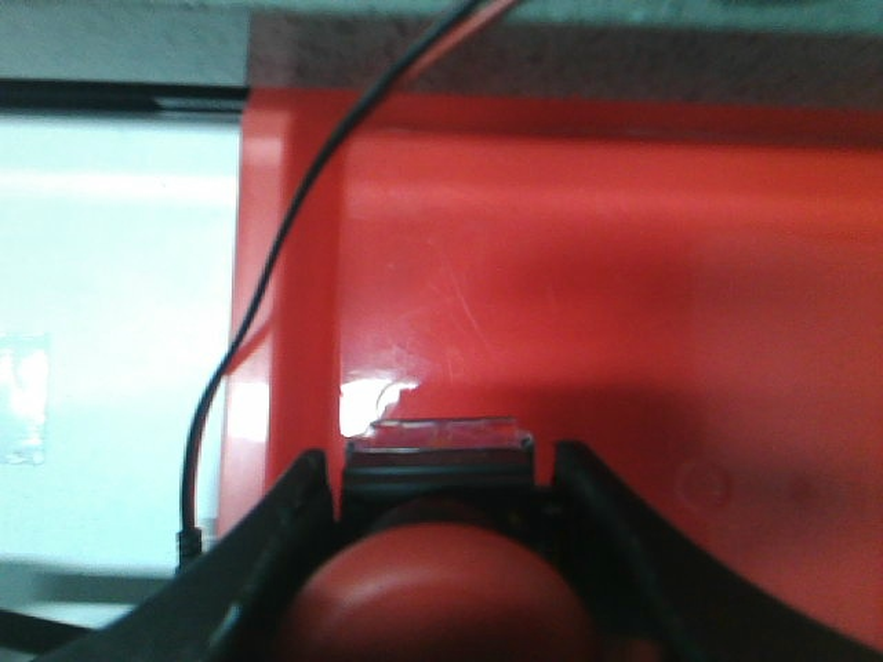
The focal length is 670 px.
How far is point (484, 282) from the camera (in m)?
0.194
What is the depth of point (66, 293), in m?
0.203
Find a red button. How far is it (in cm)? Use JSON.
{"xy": [438, 592], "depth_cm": 7.4}
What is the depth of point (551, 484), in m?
0.097
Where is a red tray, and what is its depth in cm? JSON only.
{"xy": [621, 302], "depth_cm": 19.4}
